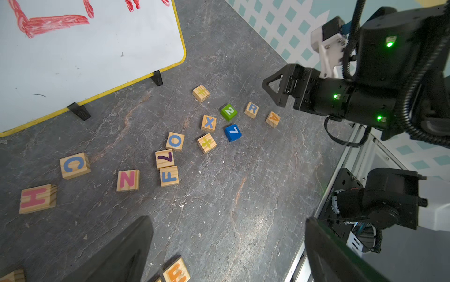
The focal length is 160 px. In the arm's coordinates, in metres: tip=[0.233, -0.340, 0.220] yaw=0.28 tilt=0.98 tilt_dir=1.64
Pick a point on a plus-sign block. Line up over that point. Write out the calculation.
Plus-sign block: pixel (200, 93)
Going straight down, the gripper lands at: (190, 225)
Offset right in the image ≈ -0.004 m
Offset up in the image ≈ 0.257 m
Image right, in the arm's axes = (cos(yaw), sin(yaw)) = (cos(0.28), sin(0.28)) = (0.961, 0.276)
Image up, in the arm's axes = (-sin(yaw), cos(yaw)) = (-0.276, 0.961)
Move = offset right × image right + offset up × image up = -0.004 × (0.961, 0.276) + 0.257 × (-0.276, 0.961) = (-0.075, 0.246) m
Target = tip + move = (0.233, -0.340) + (-0.075, 0.246) = (0.158, -0.094) m
Distance to move = √((-0.075)² + 0.246²) = 0.257 m
Lined up already (within 0.02 m)? 0.257 ≥ 0.02, so no
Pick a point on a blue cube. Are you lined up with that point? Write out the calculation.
Blue cube: pixel (233, 134)
Going straight down, the gripper lands at: (190, 225)
Offset right in the image ≈ 0.077 m
Offset up in the image ≈ 0.168 m
Image right, in the arm's axes = (cos(yaw), sin(yaw)) = (cos(0.28), sin(0.28)) = (0.961, 0.276)
Image up, in the arm's axes = (-sin(yaw), cos(yaw)) = (-0.276, 0.961)
Move = offset right × image right + offset up × image up = 0.077 × (0.961, 0.276) + 0.168 × (-0.276, 0.961) = (0.028, 0.183) m
Target = tip + move = (0.233, -0.340) + (0.028, 0.183) = (0.261, -0.157) m
Distance to move = √(0.028² + 0.183²) = 0.185 m
Lined up (within 0.02 m)? 0.185 ≥ 0.02, so no
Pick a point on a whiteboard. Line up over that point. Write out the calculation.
Whiteboard: pixel (78, 49)
Going straight down, the gripper lands at: (190, 225)
Offset right in the image ≈ -0.207 m
Offset up in the image ≈ 0.231 m
Image right, in the arm's axes = (cos(yaw), sin(yaw)) = (cos(0.28), sin(0.28)) = (0.961, 0.276)
Image up, in the arm's axes = (-sin(yaw), cos(yaw)) = (-0.276, 0.961)
Move = offset right × image right + offset up × image up = -0.207 × (0.961, 0.276) + 0.231 × (-0.276, 0.961) = (-0.263, 0.165) m
Target = tip + move = (0.233, -0.340) + (-0.263, 0.165) = (-0.030, -0.175) m
Distance to move = √((-0.263)² + 0.165²) = 0.310 m
Lined up already (within 0.02 m)? 0.310 ≥ 0.02, so no
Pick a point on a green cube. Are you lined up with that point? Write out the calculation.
Green cube: pixel (228, 112)
Going straight down, the gripper lands at: (190, 225)
Offset right in the image ≈ 0.066 m
Offset up in the image ≈ 0.222 m
Image right, in the arm's axes = (cos(yaw), sin(yaw)) = (cos(0.28), sin(0.28)) = (0.961, 0.276)
Image up, in the arm's axes = (-sin(yaw), cos(yaw)) = (-0.276, 0.961)
Move = offset right × image right + offset up × image up = 0.066 × (0.961, 0.276) + 0.222 × (-0.276, 0.961) = (0.002, 0.232) m
Target = tip + move = (0.233, -0.340) + (0.002, 0.232) = (0.235, -0.108) m
Distance to move = √(0.002² + 0.232²) = 0.232 m
Lined up (within 0.02 m)? 0.232 ≥ 0.02, so no
